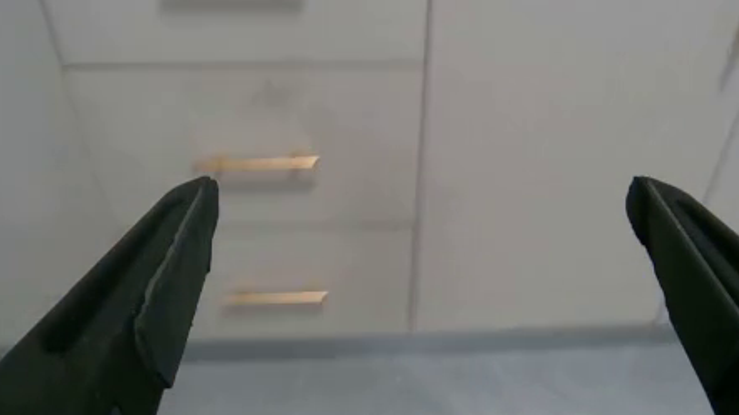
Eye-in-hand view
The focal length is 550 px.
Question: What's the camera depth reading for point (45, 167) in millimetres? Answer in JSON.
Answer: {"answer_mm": 670}

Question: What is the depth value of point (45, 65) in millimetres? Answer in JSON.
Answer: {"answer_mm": 597}

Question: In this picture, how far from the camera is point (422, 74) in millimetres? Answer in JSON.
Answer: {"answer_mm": 618}

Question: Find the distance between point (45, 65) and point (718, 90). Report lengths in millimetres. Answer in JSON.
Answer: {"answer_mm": 802}

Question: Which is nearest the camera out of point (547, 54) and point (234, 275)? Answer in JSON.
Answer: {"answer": "point (547, 54)"}

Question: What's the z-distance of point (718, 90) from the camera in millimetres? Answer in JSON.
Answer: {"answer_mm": 665}

